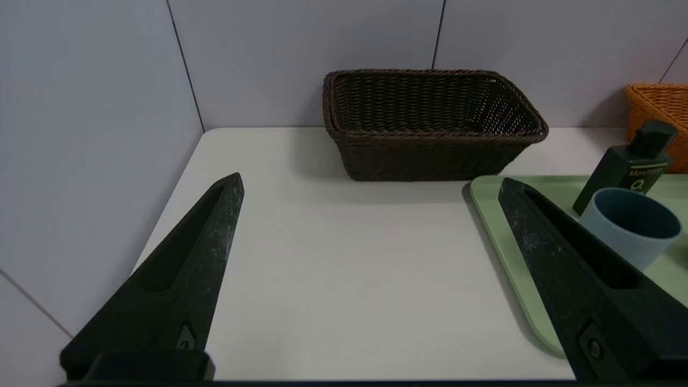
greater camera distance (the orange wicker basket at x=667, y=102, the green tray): orange wicker basket
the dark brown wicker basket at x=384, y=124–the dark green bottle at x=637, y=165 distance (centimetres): 35
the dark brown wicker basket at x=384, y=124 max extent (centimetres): 29
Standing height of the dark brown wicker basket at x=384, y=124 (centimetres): 10
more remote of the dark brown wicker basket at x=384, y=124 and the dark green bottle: dark brown wicker basket
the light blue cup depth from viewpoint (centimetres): 35
